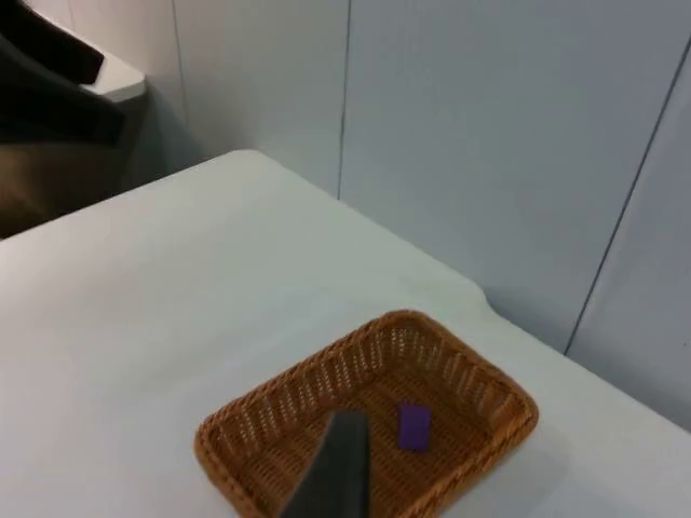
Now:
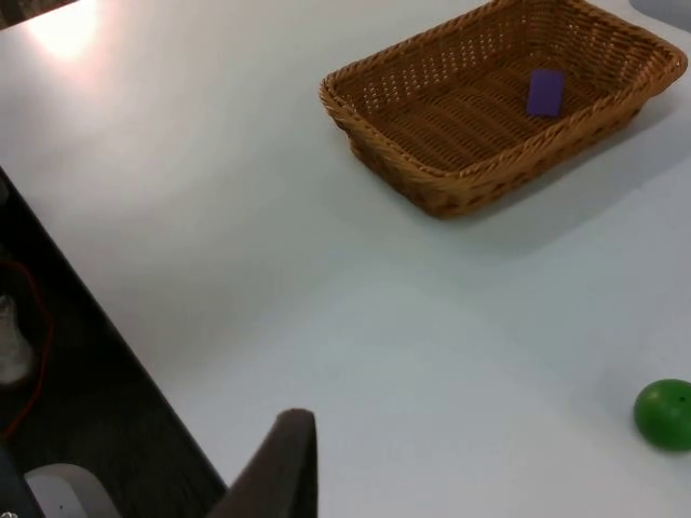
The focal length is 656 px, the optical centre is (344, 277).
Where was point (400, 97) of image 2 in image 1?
[277, 424]
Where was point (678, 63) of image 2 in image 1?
[530, 414]
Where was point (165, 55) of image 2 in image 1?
[34, 348]
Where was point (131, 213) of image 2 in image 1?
out of view
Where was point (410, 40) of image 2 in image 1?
[288, 373]
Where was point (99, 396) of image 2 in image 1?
out of view
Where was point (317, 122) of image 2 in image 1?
[193, 446]
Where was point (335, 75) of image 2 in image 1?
[212, 420]
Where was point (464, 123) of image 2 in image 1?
hidden
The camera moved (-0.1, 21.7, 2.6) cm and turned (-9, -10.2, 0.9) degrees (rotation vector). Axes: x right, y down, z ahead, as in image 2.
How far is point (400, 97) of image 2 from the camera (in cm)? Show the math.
Match in image 1: (277, 424)
Lens distortion: small
Corrected for the turn = (277, 424) rotated by (9, 10.2, -0.9) degrees = (396, 318)
Disparity in y = 318 - 97 = 221 px
Pixels from centre = 318 - 277 = 41 px
Depth = (focal length · move down - pixels from centre · move ahead) / disparity = (656 · 21.7 - 41 · 2.6) / 221 = (14235.2 - 106.6) / 221 = 14128.6 / 221 = 63.9 cm
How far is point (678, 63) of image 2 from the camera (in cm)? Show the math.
Match in image 1: (530, 414)
Lens distortion: small
Corrected for the turn = (530, 414) rotated by (9, 10.2, -0.9) degrees = (661, 311)
Disparity in y = 311 - 63 = 248 px
Pixels from centre = 311 - 277 = 34 px
Depth = (focal length · move down - pixels from centre · move ahead) / disparity = (656 · 21.7 - 34 · 2.6) / 248 = (14235.2 - 88.4) / 248 = 14146.8 / 248 = 57.0 cm
